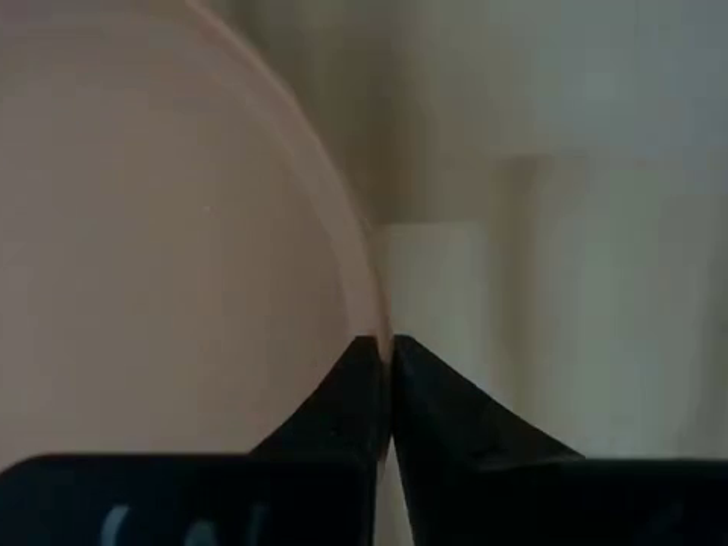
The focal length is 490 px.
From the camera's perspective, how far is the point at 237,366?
11.9 cm

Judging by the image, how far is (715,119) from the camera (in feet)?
0.573

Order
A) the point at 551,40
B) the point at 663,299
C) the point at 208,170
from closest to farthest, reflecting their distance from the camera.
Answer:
1. the point at 208,170
2. the point at 551,40
3. the point at 663,299

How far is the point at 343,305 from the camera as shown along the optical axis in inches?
4.43

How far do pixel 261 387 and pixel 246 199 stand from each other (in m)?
0.045

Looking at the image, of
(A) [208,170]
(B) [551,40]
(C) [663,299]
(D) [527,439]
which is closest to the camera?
(D) [527,439]

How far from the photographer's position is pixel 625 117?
7.07 inches

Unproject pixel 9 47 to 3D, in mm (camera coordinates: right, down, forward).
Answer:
(-82, -52, 110)

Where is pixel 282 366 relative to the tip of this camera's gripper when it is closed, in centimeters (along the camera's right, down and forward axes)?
(-2.6, 0.2, 0.7)

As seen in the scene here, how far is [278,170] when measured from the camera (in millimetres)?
110

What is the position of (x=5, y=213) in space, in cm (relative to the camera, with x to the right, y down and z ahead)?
(-9.1, -1.5, 12.0)

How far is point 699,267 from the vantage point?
0.194 meters

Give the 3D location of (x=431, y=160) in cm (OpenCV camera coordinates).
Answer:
(2.7, -4.5, 19.8)

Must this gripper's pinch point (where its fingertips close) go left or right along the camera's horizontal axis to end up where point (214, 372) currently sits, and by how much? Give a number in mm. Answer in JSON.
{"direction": "left", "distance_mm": 43}

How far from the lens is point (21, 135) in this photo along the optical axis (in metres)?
0.115

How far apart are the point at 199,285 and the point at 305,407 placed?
0.189 ft

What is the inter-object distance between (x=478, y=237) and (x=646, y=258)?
0.065m

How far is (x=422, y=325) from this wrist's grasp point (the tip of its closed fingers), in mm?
117

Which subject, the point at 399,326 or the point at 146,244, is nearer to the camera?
the point at 146,244

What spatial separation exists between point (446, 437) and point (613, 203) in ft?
0.523

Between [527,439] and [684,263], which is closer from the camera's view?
[527,439]

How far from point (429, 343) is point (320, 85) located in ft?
0.399

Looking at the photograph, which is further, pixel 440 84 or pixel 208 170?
pixel 440 84

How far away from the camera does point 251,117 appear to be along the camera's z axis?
0.108 m

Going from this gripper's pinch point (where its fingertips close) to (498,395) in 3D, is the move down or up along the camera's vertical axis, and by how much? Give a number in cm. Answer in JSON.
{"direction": "down", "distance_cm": 3.7}

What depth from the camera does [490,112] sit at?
0.187m

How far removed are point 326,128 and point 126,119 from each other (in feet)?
0.331
